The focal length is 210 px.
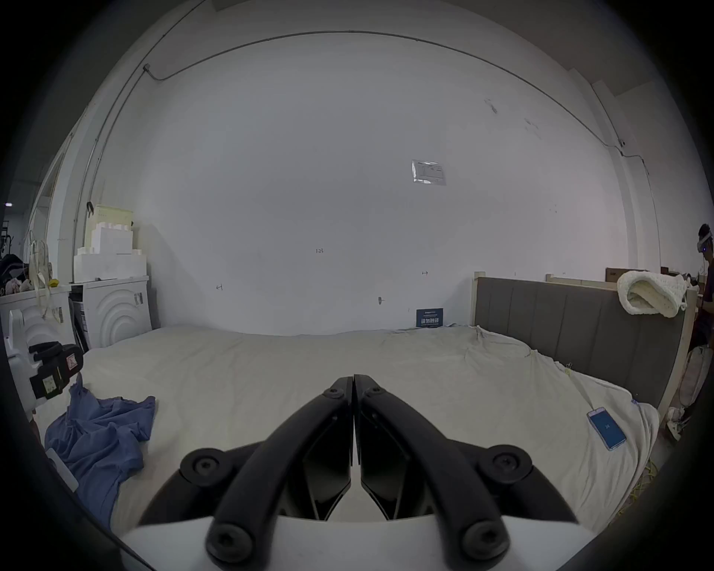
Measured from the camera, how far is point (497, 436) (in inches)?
12.54

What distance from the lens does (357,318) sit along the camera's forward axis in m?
1.196

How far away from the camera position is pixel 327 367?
719 mm

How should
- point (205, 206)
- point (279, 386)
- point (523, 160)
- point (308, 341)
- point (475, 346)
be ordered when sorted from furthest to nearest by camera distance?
point (523, 160), point (205, 206), point (308, 341), point (475, 346), point (279, 386)

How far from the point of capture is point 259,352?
2.724 feet

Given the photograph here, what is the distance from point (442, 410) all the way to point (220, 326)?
4.205 feet

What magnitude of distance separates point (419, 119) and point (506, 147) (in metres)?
0.769

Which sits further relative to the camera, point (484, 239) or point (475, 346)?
point (484, 239)

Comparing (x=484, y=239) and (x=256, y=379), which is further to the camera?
(x=484, y=239)

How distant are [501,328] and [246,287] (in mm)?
1398

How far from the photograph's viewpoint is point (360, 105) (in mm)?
1084

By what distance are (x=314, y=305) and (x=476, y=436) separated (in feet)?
3.285

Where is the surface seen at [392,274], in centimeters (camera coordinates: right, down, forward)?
(20.0, -6.4, 119.4)

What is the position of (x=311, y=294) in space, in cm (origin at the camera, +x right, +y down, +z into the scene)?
(-26.0, 4.7, 116.8)

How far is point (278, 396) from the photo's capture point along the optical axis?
0.518 meters

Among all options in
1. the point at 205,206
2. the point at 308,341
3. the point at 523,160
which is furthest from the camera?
the point at 523,160

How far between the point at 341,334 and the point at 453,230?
0.913 m

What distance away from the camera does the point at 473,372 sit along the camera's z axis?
604mm

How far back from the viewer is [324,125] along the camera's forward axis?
1.086 m

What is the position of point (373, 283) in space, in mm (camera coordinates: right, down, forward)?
(91, -15, 1189)

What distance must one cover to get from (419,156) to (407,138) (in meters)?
0.150

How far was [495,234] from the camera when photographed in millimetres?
1221
